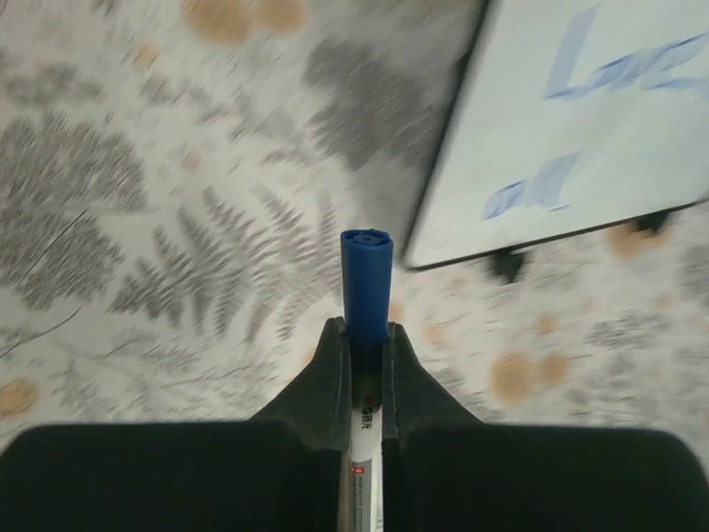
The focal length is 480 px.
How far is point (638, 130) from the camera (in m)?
0.275
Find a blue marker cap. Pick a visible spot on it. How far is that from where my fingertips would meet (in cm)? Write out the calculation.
Where the fingertips would meet: pixel (371, 331), depth: about 14.9 cm
Blue marker cap: pixel (365, 243), depth: about 10.6 cm
Forward = object depth - fingertip depth = 10.6 - 14.9 = -4.3 cm
Right of the fingertips: about -0.1 cm
Down from the fingertips: about -2.5 cm
Straight-line distance = sqrt(forward^2 + right^2 + down^2) = sqrt((-4.3)^2 + (-0.1)^2 + (-2.5)^2) = 5.0 cm
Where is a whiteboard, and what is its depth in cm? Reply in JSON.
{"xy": [626, 99], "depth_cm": 24.7}
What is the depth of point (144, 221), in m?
0.274
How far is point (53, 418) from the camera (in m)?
0.255
